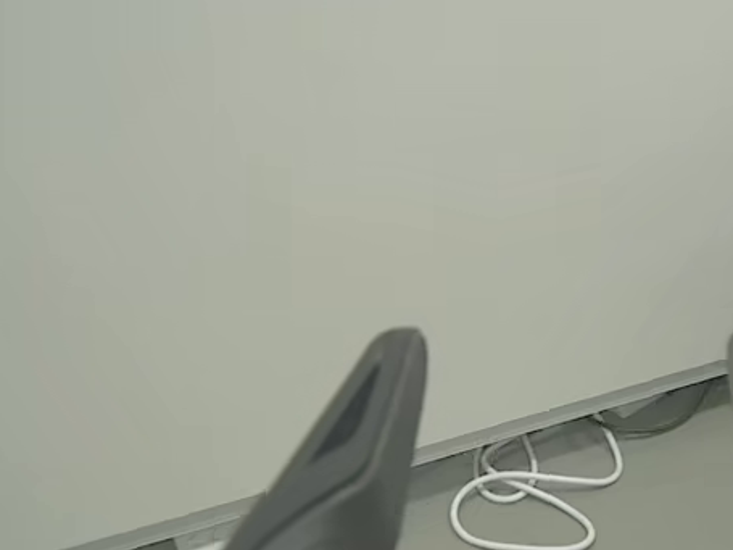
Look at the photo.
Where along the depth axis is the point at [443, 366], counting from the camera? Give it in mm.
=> Around 741 mm
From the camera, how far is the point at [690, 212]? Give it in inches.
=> Around 27.4 in
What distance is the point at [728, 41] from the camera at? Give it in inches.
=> Around 24.7 in
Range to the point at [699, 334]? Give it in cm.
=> Around 75.7 cm
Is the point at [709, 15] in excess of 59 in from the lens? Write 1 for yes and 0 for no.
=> 0
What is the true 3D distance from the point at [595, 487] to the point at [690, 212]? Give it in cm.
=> Around 29.8 cm
